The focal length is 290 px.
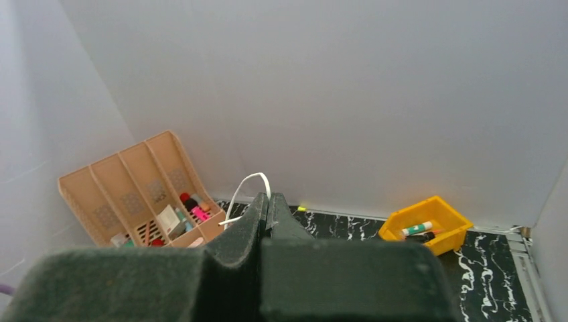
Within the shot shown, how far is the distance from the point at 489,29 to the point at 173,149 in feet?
2.829

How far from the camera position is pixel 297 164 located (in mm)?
852

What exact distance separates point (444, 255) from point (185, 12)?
0.860 metres

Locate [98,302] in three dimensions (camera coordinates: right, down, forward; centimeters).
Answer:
(-1.9, 1.4, 3.0)

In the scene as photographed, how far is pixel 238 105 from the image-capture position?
801 mm

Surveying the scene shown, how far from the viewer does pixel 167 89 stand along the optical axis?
84.9 cm

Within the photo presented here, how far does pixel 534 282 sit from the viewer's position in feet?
2.044

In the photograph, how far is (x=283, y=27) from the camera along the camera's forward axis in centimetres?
63.7

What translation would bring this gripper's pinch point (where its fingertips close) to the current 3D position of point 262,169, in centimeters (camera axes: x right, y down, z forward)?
(-6.0, -0.1, 76.4)

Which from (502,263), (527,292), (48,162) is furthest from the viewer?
(48,162)

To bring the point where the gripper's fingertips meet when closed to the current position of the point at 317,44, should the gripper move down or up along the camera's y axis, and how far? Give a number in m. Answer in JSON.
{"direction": "up", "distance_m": 0.279}

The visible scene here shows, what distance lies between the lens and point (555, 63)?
0.512 meters

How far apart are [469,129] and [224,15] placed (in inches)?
23.90

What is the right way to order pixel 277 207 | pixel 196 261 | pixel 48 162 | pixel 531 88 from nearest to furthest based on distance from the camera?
pixel 196 261 → pixel 277 207 → pixel 531 88 → pixel 48 162

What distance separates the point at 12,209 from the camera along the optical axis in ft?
2.318

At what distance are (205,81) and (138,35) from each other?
215mm

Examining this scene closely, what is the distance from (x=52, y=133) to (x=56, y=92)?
11.1 cm

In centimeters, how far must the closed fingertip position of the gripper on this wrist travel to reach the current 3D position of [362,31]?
55.0

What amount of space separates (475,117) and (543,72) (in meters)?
0.129

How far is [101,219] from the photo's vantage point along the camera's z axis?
0.870 meters

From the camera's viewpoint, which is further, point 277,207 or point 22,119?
point 22,119

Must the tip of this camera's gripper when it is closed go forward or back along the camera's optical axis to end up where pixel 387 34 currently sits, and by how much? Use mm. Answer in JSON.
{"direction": "forward", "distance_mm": 427}

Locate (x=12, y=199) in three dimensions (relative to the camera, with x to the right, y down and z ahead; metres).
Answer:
(-0.668, 0.087, 0.705)

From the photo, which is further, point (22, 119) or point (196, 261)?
point (22, 119)

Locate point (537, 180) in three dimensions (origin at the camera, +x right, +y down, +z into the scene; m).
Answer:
(0.569, 0.036, 0.646)

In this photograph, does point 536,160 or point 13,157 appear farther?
point 13,157

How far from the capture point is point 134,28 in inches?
29.99
